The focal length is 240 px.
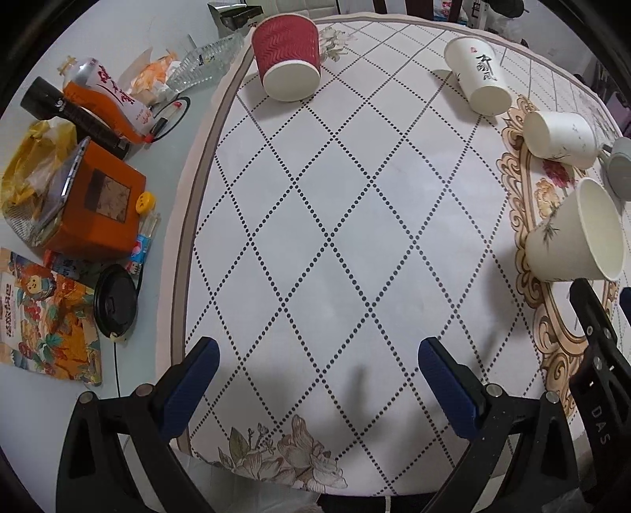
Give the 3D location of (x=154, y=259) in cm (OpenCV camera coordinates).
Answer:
(-18.5, -0.9, 23.1)

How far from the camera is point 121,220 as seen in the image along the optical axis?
216 millimetres

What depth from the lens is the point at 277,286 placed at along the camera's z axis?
193 mm

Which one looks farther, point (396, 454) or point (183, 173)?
point (183, 173)

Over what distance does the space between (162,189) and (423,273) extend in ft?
1.00

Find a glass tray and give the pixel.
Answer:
(205, 65)

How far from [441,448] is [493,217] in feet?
0.67

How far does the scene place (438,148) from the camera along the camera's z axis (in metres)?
0.19

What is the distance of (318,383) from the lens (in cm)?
17.3

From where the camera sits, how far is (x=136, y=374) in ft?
0.70

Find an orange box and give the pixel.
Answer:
(95, 205)

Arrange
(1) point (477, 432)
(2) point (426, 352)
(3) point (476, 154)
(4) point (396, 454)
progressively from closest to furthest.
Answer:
(1) point (477, 432), (2) point (426, 352), (4) point (396, 454), (3) point (476, 154)

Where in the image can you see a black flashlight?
(75, 117)

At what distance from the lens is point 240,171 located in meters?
0.22

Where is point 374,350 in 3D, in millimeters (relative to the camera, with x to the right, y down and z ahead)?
(43, 62, 170)

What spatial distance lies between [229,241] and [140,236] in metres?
0.13

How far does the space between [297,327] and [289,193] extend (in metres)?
0.12

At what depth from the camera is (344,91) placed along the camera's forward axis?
0.22 m

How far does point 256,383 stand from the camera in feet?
0.59

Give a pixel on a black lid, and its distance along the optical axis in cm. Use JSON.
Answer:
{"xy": [116, 304], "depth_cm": 22.2}

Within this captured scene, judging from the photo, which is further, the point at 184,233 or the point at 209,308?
the point at 184,233
